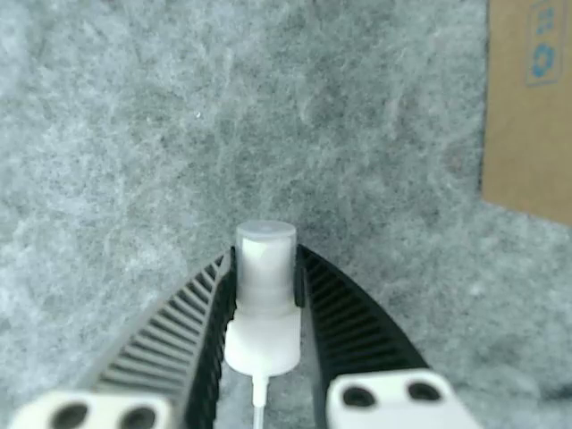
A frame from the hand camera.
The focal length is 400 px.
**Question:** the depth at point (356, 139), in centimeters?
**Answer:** about 11.8 cm

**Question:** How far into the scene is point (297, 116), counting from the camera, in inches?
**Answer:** about 4.6 in

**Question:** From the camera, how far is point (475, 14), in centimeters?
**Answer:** about 11.2 cm

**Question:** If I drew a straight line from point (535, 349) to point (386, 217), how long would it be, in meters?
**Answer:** about 0.069 m

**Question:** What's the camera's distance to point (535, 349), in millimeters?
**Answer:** about 133 mm

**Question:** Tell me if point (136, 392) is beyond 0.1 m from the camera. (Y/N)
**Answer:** N

